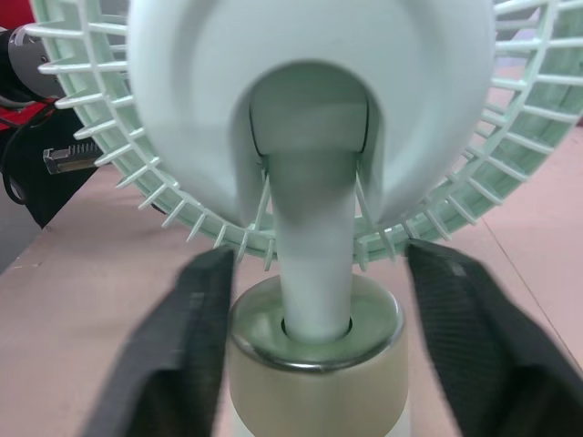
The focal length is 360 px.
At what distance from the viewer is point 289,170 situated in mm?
76

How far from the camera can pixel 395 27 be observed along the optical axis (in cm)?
5.2

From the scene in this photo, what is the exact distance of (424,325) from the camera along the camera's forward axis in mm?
84

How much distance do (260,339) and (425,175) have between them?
0.213 ft

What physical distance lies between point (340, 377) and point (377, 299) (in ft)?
0.096

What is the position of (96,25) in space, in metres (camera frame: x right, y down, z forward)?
(-0.046, -0.047, 0.084)

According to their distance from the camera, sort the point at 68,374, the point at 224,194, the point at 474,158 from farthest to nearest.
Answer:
1. the point at 68,374
2. the point at 474,158
3. the point at 224,194

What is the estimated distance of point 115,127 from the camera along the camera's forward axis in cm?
9.7

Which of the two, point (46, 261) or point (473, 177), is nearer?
point (473, 177)

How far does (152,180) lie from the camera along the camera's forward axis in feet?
0.341

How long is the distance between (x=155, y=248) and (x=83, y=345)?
88 millimetres

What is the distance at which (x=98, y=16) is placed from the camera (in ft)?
0.285

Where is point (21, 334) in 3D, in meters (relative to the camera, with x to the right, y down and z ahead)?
(-0.167, 0.070, 0.221)

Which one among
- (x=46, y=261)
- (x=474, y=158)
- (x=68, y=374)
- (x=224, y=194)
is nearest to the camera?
(x=224, y=194)

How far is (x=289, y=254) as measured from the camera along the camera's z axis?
91mm

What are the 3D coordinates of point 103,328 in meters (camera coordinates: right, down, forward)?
(-0.117, 0.066, 0.223)

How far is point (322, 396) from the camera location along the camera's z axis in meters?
0.095

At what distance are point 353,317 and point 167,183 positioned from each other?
2.68 inches

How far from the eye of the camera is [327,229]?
86mm

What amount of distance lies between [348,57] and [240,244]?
74 millimetres

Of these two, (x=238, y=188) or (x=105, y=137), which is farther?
(x=105, y=137)

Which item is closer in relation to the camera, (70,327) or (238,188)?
(238,188)

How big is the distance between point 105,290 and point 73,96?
188 millimetres
